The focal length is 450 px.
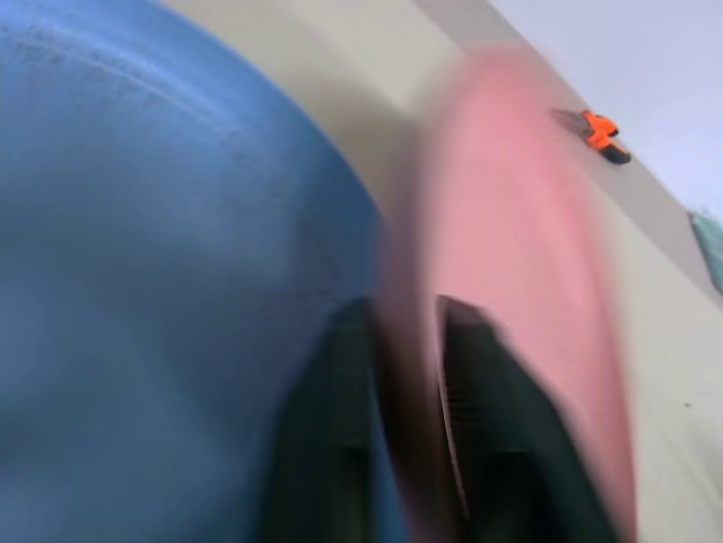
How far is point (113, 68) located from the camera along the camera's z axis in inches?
5.20

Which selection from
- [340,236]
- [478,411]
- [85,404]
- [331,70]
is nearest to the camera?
[478,411]

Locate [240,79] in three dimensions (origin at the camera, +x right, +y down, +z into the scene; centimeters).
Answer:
(-4.1, -6.5, 14.8)

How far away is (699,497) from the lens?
9.98 inches

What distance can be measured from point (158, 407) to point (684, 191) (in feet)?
2.277

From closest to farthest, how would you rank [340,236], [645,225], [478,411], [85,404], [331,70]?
[478,411]
[85,404]
[340,236]
[331,70]
[645,225]

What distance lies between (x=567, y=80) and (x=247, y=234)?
534 millimetres

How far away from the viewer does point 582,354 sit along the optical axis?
0.680 ft

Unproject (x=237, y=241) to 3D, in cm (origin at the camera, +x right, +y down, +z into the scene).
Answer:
(-3.8, -1.0, 13.6)

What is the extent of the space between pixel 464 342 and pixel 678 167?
2.110ft

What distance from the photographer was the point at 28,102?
0.381ft

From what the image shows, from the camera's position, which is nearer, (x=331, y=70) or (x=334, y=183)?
(x=334, y=183)

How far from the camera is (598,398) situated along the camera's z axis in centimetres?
20.4

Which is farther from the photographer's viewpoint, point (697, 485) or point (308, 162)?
point (697, 485)

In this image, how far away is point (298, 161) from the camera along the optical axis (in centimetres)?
15.4

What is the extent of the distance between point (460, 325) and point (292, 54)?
17.1 centimetres

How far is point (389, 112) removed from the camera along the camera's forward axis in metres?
0.233

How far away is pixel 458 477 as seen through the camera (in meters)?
0.071

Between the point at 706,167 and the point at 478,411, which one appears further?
the point at 706,167

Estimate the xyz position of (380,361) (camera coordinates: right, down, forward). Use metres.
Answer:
(0.003, 0.016, 0.082)

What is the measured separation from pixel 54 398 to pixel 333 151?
0.106m

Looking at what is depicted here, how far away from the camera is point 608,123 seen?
1.604 ft

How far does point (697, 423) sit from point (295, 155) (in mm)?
322
